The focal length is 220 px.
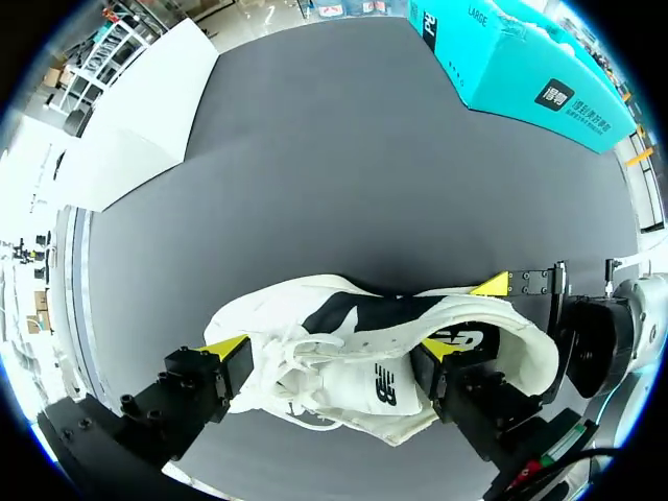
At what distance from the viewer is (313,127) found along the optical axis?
22.4 centimetres

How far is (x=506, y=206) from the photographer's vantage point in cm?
18.2

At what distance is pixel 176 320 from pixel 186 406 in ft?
0.86

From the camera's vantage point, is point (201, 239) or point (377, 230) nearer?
point (377, 230)

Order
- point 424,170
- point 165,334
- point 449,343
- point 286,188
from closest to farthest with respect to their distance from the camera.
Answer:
point 449,343 → point 424,170 → point 286,188 → point 165,334

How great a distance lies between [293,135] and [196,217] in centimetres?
15.9

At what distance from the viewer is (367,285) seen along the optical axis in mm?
204

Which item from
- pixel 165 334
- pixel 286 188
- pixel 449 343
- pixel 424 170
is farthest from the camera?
pixel 165 334

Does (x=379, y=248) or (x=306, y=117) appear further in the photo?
(x=306, y=117)

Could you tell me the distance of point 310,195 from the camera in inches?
8.60

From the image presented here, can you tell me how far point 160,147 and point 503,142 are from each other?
0.45 meters

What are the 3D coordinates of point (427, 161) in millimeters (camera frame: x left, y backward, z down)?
(-100, -200, -99)

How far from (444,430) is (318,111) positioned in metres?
0.41

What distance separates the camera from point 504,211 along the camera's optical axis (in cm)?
18.2

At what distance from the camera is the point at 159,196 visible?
0.861 feet

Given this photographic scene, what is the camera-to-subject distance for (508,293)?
5.37 inches

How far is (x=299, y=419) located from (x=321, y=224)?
22.2 centimetres

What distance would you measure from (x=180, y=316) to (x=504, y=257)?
1.315 feet

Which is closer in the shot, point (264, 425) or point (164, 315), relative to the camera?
point (264, 425)

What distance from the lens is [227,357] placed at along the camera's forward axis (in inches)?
3.17

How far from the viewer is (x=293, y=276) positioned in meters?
0.22

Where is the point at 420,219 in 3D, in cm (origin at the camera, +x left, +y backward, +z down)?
(-8.5, -19.9, -3.5)

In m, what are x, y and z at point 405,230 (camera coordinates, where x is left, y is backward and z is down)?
(-0.070, -0.201, -0.025)
